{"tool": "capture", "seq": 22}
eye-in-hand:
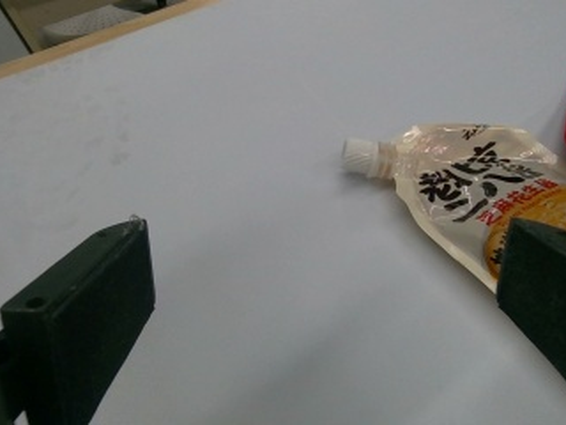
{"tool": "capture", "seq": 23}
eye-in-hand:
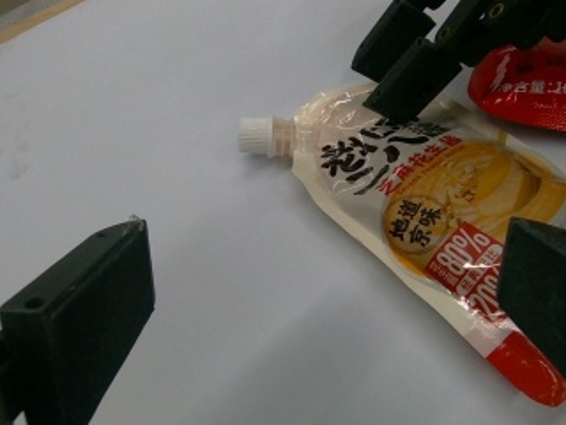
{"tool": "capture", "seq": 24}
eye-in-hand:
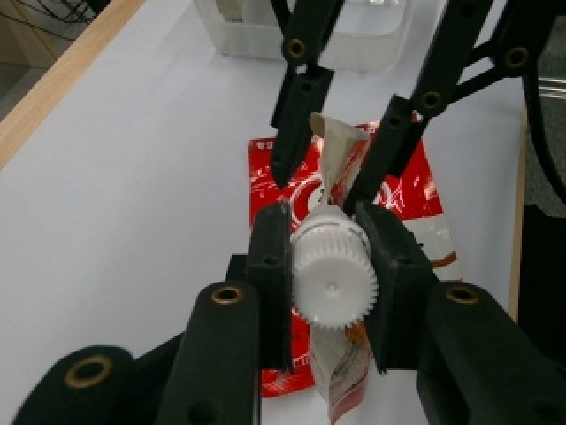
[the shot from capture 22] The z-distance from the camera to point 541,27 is 29.7 centimetres.
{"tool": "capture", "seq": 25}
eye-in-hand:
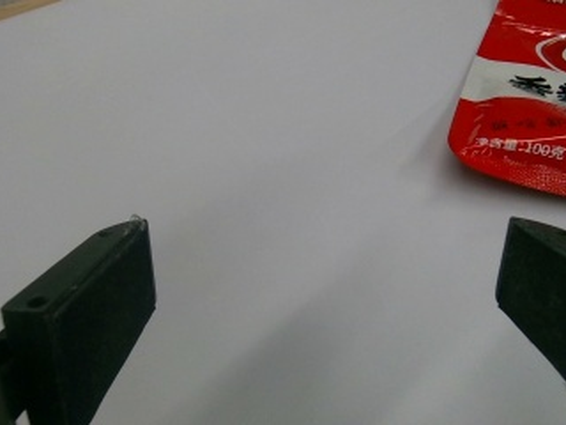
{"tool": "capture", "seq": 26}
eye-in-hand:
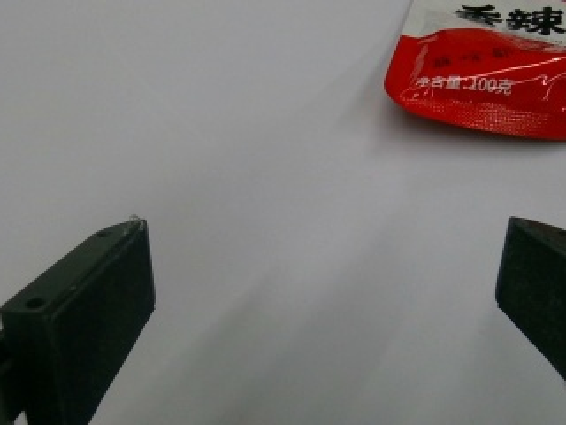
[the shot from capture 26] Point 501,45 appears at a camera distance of 16.3 centimetres.
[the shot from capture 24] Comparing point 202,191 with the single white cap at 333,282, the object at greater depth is point 202,191.
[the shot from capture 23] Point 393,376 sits 13.2 centimetres from the camera.
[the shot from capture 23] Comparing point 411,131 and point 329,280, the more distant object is point 411,131.
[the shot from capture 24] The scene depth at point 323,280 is 8.5 centimetres.
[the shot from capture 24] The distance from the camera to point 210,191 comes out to 35.4 centimetres.
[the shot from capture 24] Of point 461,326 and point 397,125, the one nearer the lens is point 461,326.
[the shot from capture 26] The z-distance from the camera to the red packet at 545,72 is 14.9 centimetres.
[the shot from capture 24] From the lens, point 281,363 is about 8.0 centimetres away.
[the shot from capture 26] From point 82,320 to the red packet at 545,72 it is 17.7 centimetres.
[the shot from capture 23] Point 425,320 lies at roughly 14.0 centimetres from the camera.
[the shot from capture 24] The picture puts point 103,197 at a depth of 37.0 centimetres.
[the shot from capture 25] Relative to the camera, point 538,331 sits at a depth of 8.2 centimetres.
